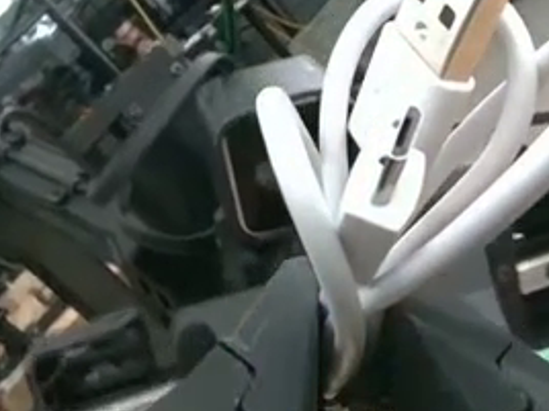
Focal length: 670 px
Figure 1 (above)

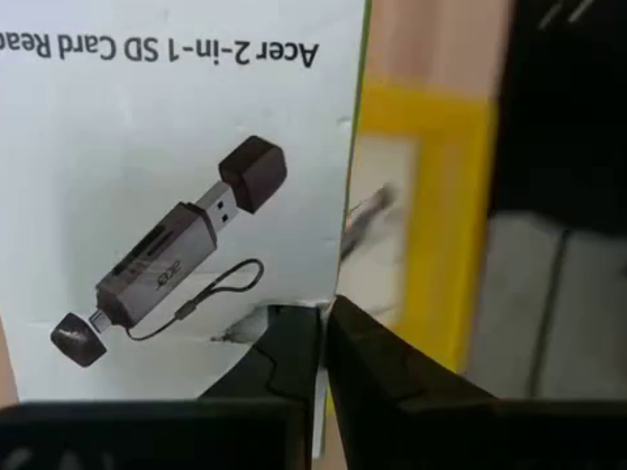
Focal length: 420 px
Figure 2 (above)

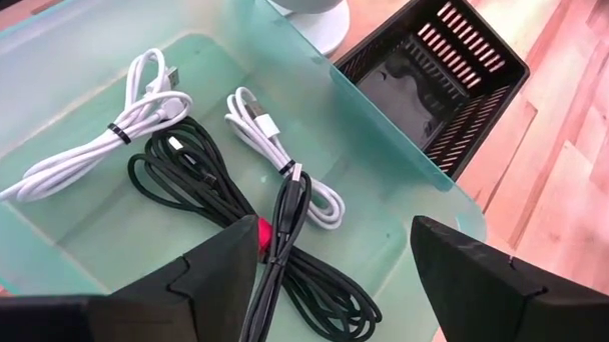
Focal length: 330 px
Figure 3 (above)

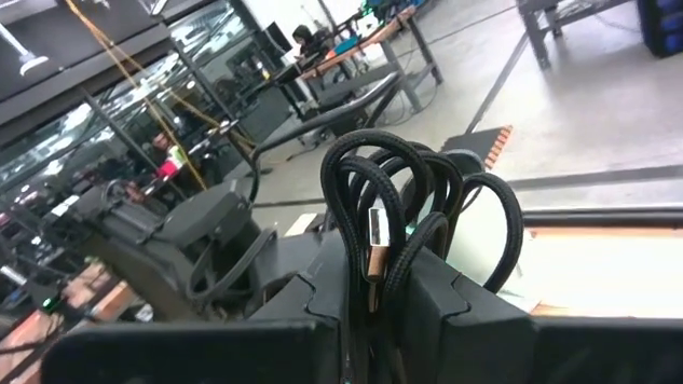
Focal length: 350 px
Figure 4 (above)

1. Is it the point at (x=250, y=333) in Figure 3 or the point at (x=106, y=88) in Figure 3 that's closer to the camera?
Closer: the point at (x=250, y=333) in Figure 3
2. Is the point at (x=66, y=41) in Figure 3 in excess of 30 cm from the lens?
no
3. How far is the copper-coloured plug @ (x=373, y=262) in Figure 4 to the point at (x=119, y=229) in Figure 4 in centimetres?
Best guess: 35.6 cm.
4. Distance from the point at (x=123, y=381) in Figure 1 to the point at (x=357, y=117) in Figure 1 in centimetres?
Looks like 14.0 cm.
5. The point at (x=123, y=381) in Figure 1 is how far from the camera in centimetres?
20.2 cm or so.
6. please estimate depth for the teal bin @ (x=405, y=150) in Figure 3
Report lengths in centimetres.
Depth: 20.9 cm.
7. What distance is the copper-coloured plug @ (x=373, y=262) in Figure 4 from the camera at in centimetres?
8.2 cm or so.
